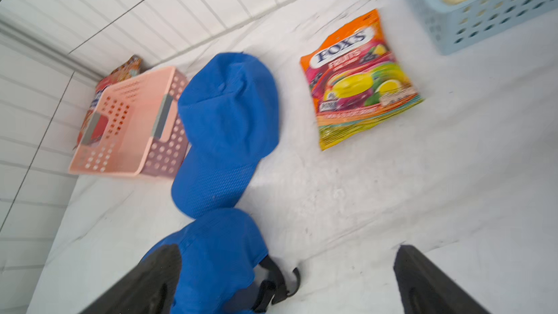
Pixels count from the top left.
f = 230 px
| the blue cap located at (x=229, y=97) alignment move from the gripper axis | left: 0.086m and down: 0.023m |
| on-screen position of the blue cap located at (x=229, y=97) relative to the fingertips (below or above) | above |
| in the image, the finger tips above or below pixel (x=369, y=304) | above |
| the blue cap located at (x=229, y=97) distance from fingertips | 0.267m |
